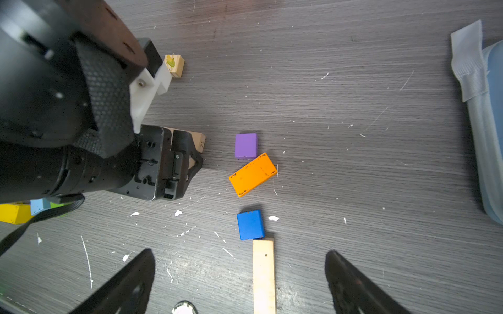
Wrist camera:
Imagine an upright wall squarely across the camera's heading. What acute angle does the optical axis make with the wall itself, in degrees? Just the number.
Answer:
15
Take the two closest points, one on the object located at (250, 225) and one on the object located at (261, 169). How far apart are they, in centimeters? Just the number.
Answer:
1.9
